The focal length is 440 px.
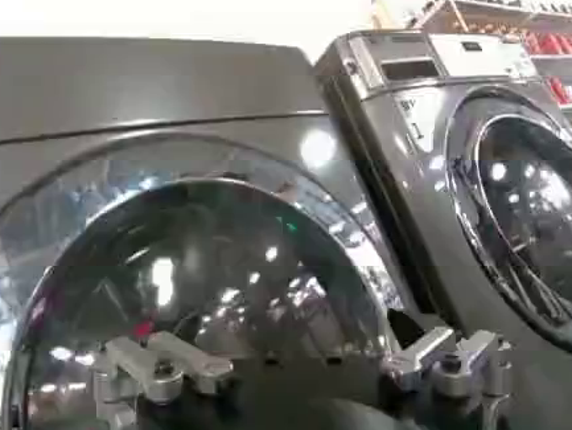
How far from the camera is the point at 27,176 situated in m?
0.440

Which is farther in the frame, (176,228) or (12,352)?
(176,228)

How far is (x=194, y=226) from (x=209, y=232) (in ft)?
0.061

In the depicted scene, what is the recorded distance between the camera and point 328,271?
54.8cm

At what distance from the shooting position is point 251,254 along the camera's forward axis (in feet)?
1.737

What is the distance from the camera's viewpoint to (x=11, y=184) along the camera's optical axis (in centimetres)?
42.9

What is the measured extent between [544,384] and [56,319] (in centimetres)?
70.9

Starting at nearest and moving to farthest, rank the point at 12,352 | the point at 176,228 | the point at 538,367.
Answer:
the point at 12,352
the point at 176,228
the point at 538,367

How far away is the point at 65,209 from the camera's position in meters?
0.414

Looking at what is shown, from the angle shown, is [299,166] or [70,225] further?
[299,166]

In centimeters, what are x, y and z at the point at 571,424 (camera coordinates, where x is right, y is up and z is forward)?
(44.2, -32.4, 67.7)

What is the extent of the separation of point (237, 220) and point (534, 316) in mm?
555

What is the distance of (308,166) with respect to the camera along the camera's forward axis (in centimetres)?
66.8

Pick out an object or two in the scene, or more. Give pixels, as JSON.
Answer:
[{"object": "door glass", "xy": [196, 274]}]

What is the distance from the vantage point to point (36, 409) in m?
0.361

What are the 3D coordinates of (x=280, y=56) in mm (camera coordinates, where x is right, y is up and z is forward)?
(-10, 277, 764)

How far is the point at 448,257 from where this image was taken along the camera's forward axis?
0.726 metres

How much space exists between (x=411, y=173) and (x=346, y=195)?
0.168 m
